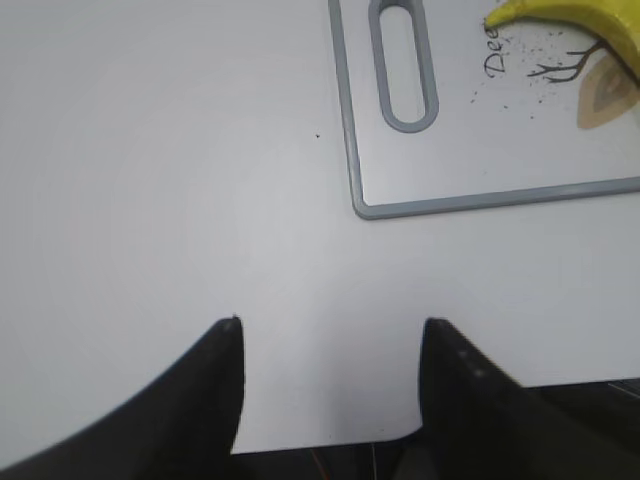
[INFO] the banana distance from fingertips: 31.9 cm
